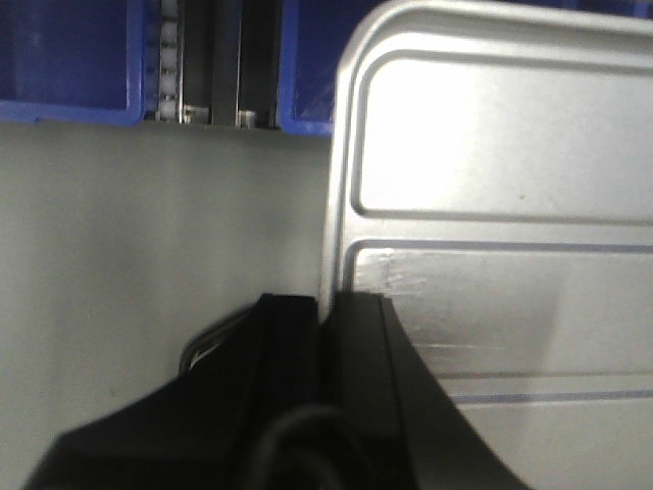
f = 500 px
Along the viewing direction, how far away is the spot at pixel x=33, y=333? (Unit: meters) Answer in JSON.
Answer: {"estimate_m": 0.935}
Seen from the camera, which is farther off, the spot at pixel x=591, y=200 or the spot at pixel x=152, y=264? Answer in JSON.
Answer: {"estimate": "spot at pixel x=152, y=264"}
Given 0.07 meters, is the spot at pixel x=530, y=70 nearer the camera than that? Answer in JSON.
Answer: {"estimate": false}
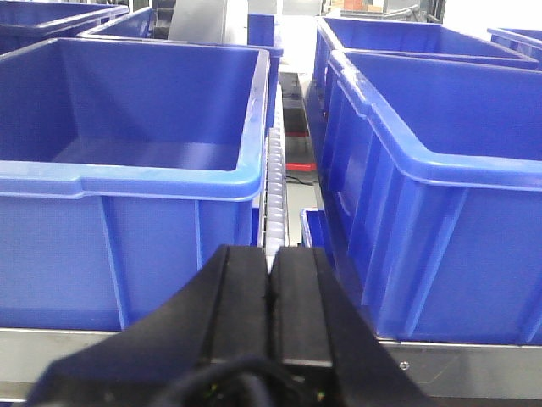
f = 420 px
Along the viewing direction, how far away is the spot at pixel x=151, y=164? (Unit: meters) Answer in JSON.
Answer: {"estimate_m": 0.643}
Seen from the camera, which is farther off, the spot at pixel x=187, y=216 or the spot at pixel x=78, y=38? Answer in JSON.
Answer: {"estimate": "spot at pixel x=78, y=38"}
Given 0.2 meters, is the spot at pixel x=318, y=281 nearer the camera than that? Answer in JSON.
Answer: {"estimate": true}
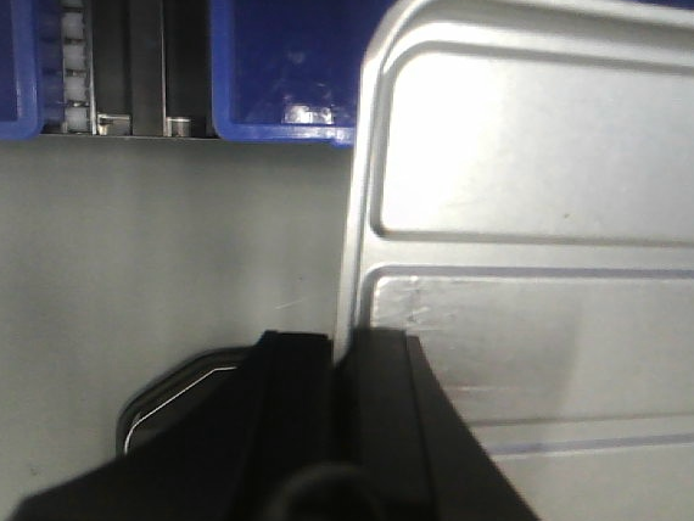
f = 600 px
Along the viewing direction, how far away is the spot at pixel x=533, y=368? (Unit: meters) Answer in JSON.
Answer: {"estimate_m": 0.160}
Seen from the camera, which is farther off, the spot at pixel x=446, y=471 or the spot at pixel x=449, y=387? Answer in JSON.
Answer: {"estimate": "spot at pixel x=449, y=387"}
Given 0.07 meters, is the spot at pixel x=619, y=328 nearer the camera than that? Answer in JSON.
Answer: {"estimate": false}
